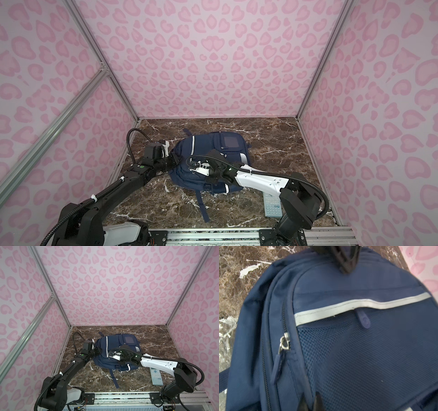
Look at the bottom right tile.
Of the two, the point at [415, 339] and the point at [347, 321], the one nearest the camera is the point at [347, 321].
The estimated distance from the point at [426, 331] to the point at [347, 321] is 12.3 cm.
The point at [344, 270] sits 13.6 cm from the camera.
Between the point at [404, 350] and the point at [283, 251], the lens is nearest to the point at [404, 350].
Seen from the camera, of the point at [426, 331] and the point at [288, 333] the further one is the point at [426, 331].
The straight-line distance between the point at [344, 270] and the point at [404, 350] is 11.2 cm.
